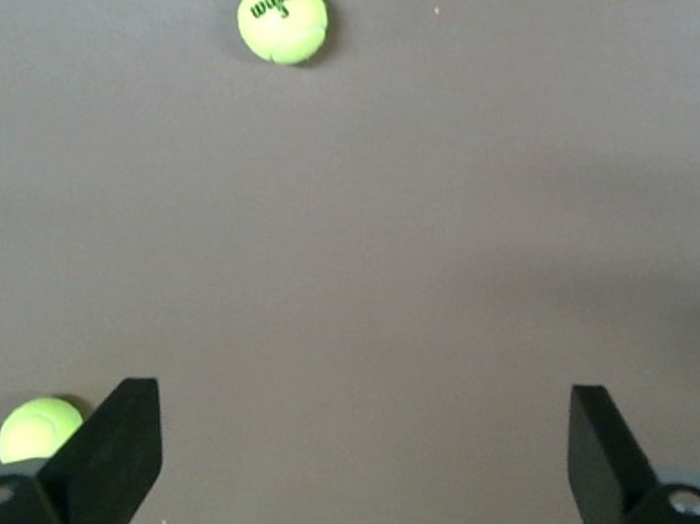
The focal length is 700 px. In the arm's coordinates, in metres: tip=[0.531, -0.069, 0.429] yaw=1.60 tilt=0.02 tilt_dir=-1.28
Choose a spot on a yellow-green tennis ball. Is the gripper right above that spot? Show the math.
Yellow-green tennis ball: pixel (282, 18)
Spot straight below the gripper: (409, 185)
Error right in the image ≈ -0.090 m
Error up in the image ≈ 0.136 m
Image right, in the arm's axes = (cos(yaw), sin(yaw)) = (cos(1.60), sin(1.60)) = (-0.029, 1.000)
Image up, in the arm's axes = (-sin(yaw), cos(yaw)) = (-1.000, -0.029)
Move = error right × image right + error up × image up = -0.090 × (-0.029, 1.000) + 0.136 × (-1.000, -0.029) = (-0.133, -0.094) m
New position = tip + move = (0.531, -0.069) + (-0.133, -0.094) = (0.398, -0.163) m
Distance to move = √((-0.133)² + (-0.094)²) = 0.163 m
Lined up (within 0.02 m)? 0.163 ≥ 0.02, so no
